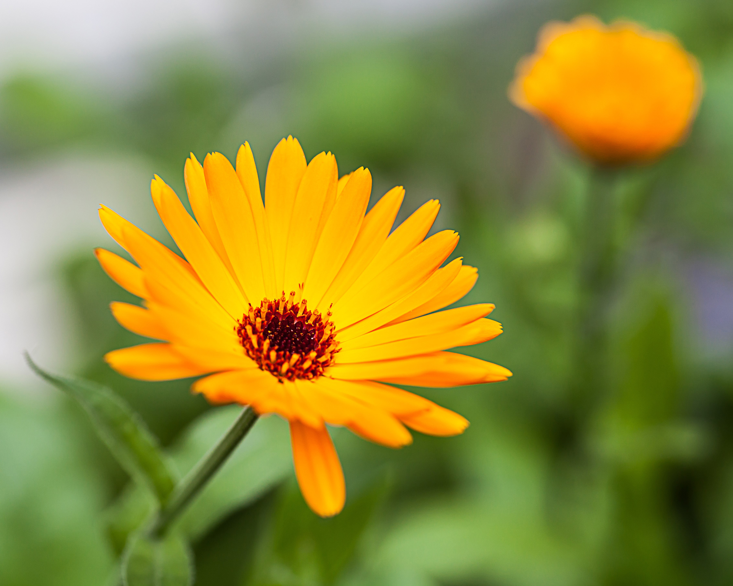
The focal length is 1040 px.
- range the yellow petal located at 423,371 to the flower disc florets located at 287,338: 36 mm
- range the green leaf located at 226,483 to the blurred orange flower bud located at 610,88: 117 mm
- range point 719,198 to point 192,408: 169 mm
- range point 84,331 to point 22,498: 111 mm
